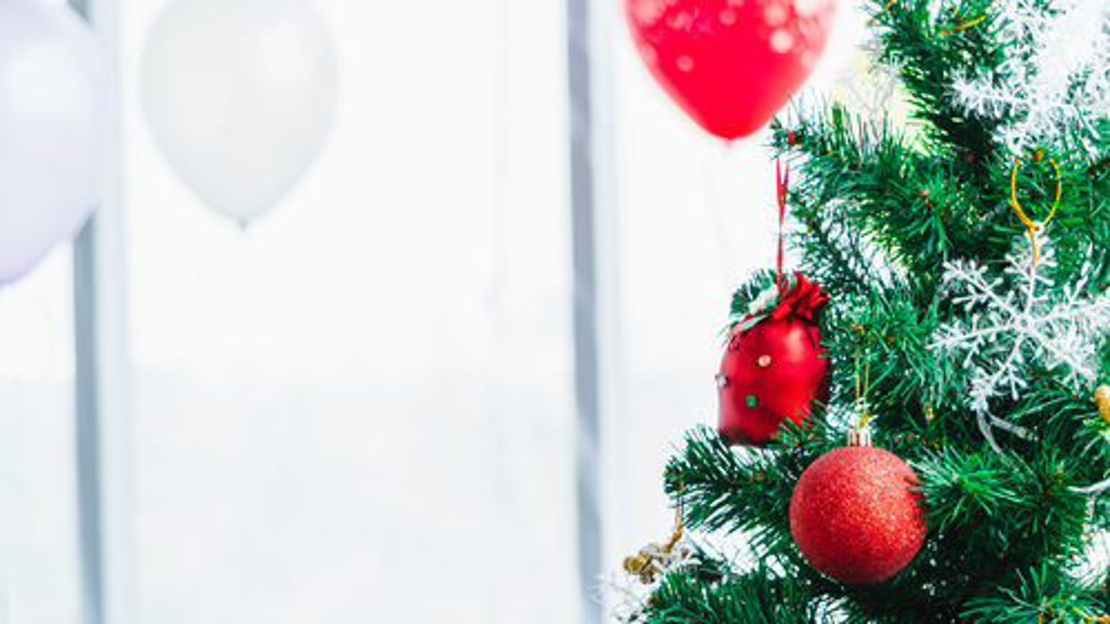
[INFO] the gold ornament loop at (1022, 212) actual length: 2 in.
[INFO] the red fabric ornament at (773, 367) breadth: 2 in.
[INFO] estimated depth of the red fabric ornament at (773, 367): 32 in.
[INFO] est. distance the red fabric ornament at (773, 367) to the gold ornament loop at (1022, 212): 6 in.
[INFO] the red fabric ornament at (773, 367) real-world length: 3 in.
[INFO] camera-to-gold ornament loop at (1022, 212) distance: 29 in.
